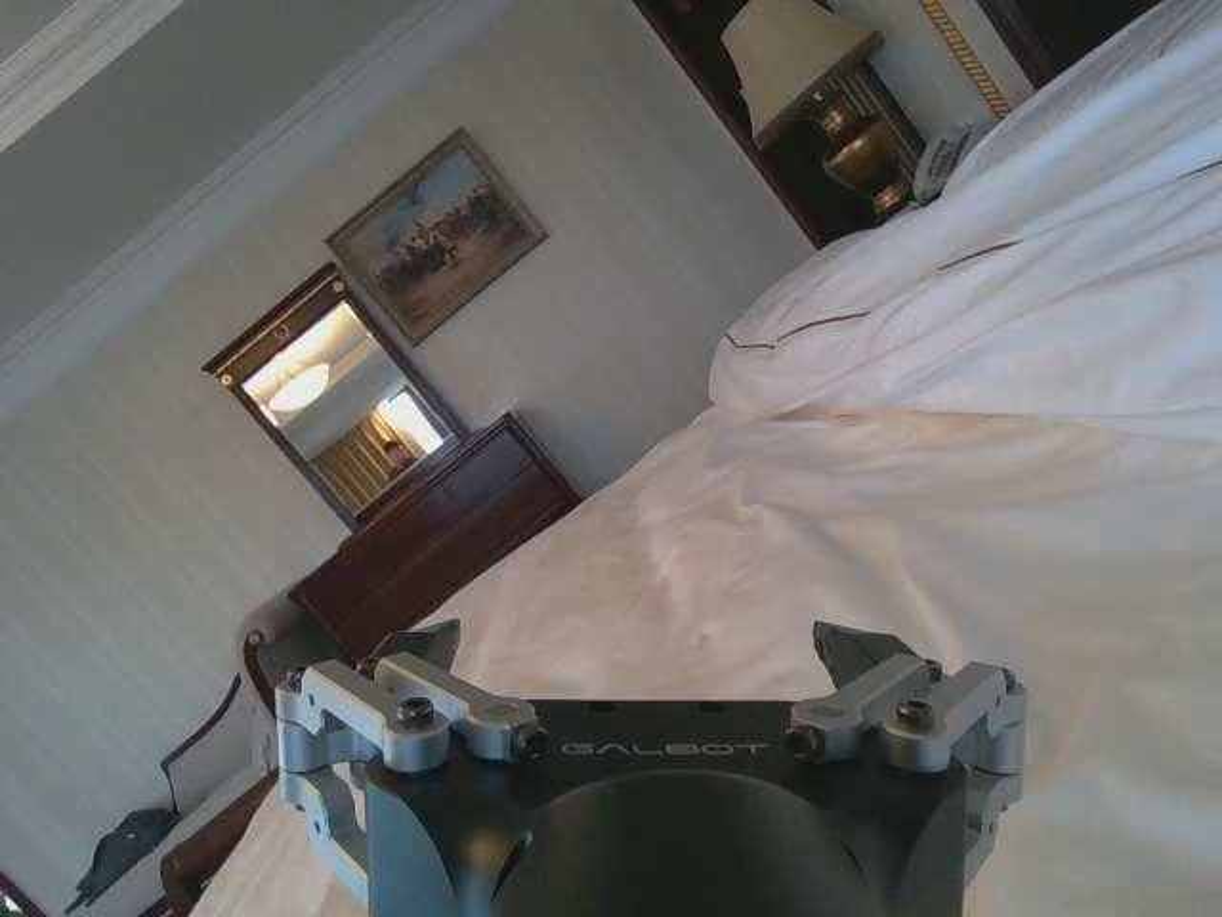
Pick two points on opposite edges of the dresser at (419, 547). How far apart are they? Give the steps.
True size ~ 114.3 cm
Endpoints: (317, 622), (545, 455)
Size in the image = sqrt((545 - 317)**2 + (622 - 455)**2) = 283 px
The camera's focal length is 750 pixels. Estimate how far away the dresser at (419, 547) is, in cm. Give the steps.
Depth = focal length * true size / size in the image = 750 * 114.3 / 283 = 302.9 cm
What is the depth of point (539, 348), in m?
3.426
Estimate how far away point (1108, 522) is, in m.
0.374
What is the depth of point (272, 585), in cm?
344.7
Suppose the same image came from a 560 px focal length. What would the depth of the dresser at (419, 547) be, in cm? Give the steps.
Depth = focal length * true size / size in the image = 560 * 114.3 / 283 = 226.2 cm
